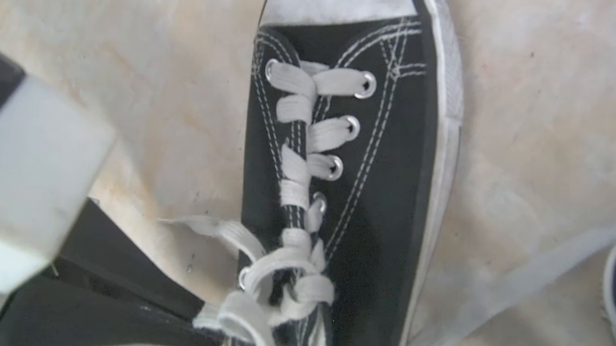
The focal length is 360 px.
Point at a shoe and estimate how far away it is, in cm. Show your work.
Position in the image: (353, 126)
Edges: (244, 168), (442, 215)
Size in pixels = √((442 − 244)² + (215 − 168)²) = 204 px
True size ≈ 7.4 cm
Depth = focal length × true size ÷ size in pixels = 360 × 7.4 ÷ 204 = 13.1 cm
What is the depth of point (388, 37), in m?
0.13
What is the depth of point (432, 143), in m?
0.12
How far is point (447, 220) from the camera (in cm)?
14.1
